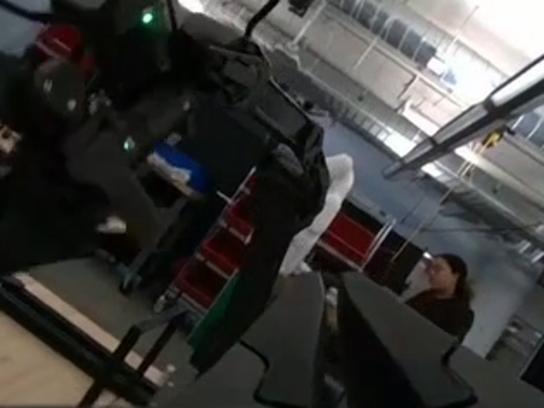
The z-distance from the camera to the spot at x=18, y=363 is 0.68m.
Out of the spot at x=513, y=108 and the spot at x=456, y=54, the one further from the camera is the spot at x=456, y=54.
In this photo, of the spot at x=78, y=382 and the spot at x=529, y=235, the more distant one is the spot at x=529, y=235.
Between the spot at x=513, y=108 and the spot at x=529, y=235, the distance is 2.12m.
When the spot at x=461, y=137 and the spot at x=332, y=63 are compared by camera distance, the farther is the spot at x=332, y=63.
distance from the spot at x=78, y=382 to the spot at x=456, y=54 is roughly 3.52m
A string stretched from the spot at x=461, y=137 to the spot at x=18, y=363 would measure 3.56m.
